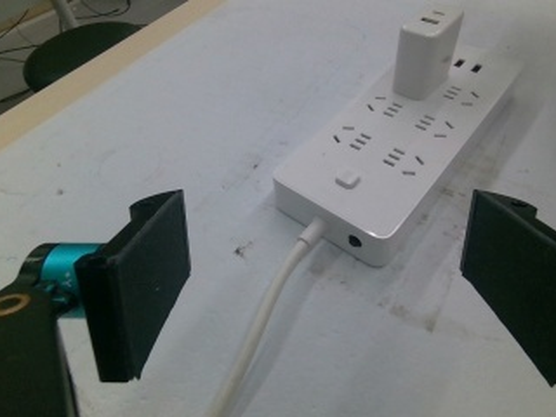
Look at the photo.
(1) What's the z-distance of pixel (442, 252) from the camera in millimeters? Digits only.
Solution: 224
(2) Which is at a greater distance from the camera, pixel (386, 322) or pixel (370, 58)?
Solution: pixel (370, 58)
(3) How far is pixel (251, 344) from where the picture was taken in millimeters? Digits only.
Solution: 193
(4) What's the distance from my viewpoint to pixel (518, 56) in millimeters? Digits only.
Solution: 349
